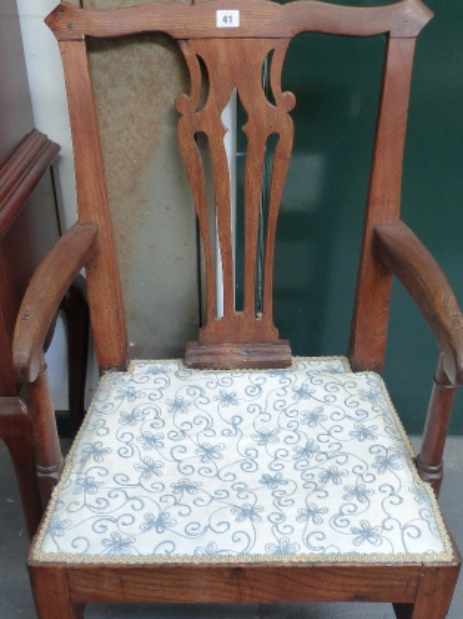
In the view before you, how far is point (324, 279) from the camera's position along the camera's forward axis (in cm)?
154

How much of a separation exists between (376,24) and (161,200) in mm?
462

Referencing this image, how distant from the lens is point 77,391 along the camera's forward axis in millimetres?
1558

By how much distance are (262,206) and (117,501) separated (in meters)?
0.73

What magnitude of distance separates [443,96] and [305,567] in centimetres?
96

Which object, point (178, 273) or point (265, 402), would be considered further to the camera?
point (178, 273)

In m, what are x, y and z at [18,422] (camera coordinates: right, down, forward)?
(-0.35, 0.18, 1.10)

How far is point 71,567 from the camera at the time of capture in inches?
33.0

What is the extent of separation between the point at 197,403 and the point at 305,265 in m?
0.56

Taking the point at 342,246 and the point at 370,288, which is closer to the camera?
the point at 370,288

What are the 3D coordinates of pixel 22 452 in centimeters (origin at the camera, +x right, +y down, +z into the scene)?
(-35, 24, 113)

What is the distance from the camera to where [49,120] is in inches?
53.8

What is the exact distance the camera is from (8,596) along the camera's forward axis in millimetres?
1350

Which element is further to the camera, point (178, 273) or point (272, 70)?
point (178, 273)

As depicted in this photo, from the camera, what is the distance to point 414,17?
3.48 ft

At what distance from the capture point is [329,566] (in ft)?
2.73

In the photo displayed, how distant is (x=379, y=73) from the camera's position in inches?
52.9

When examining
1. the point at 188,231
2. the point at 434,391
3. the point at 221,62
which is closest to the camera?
the point at 434,391

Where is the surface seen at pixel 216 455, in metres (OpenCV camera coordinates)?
(-0.02, 0.21, 0.97)

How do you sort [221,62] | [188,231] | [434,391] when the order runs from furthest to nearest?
[188,231] > [221,62] > [434,391]

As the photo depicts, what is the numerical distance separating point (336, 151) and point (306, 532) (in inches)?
32.2

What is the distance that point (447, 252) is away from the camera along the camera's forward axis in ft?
4.97

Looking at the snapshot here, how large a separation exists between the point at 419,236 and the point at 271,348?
0.51 m
